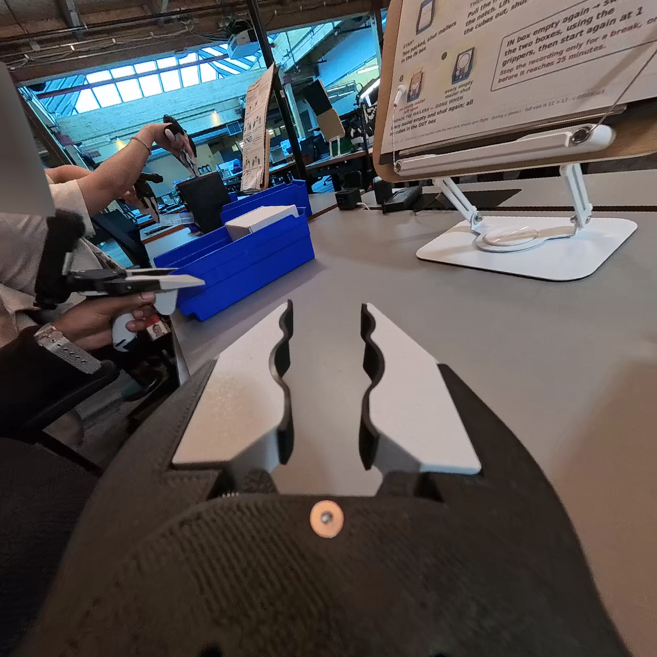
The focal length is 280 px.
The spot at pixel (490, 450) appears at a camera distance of 0.066 metres.
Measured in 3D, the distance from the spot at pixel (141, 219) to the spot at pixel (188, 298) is 4.107 metres.
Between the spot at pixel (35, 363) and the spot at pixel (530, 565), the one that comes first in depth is the spot at pixel (530, 565).
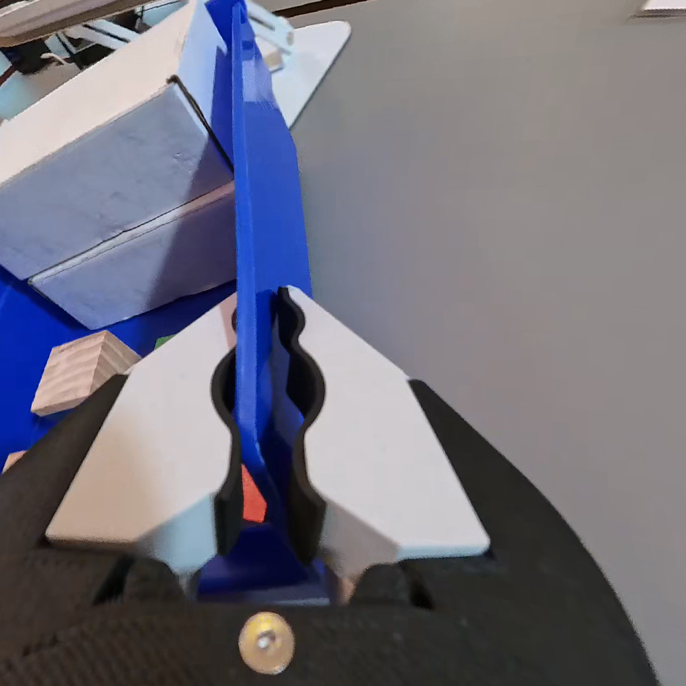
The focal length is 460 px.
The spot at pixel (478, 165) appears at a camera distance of 0.278 metres.
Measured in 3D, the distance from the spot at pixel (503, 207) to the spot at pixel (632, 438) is 0.130 metres.
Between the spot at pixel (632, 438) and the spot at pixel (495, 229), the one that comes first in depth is the spot at pixel (632, 438).
